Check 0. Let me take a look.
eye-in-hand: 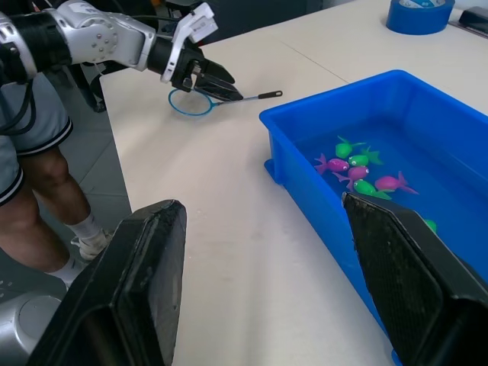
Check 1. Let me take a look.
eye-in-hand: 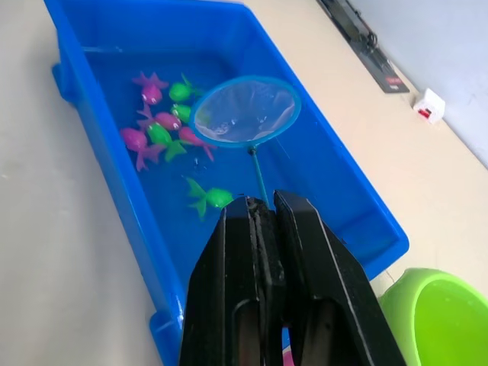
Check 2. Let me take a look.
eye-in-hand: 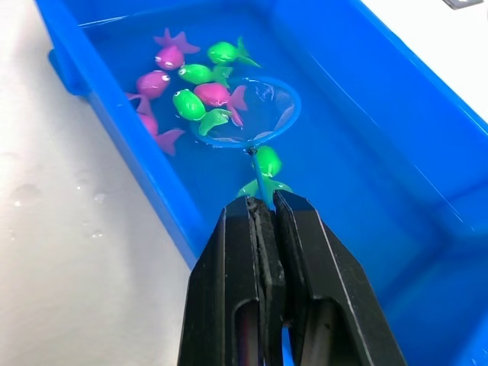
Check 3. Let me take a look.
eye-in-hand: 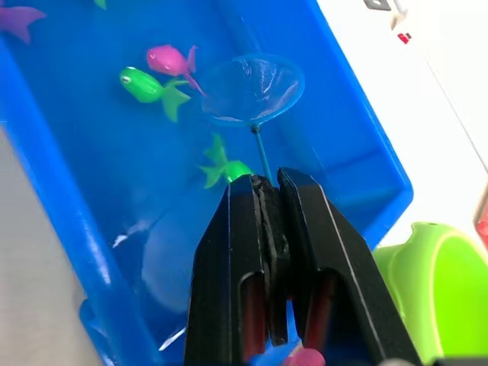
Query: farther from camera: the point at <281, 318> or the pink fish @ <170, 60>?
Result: The pink fish @ <170, 60> is further away.
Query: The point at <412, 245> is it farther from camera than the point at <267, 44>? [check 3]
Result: No.
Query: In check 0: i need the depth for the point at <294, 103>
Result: 0.327 meters from the camera.
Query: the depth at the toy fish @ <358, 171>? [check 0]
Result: Depth: 0.323 meters.
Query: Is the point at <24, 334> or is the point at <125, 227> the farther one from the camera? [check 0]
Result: The point at <24, 334> sits farther back.
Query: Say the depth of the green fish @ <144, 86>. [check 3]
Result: About 0.183 meters.
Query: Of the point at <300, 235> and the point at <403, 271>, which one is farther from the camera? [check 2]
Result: The point at <403, 271>, I'd say.
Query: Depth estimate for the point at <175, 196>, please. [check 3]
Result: Depth: 0.184 meters.
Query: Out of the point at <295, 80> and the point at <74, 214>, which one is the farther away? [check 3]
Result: The point at <295, 80> is deeper.
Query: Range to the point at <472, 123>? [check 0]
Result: Roughly 0.294 meters.
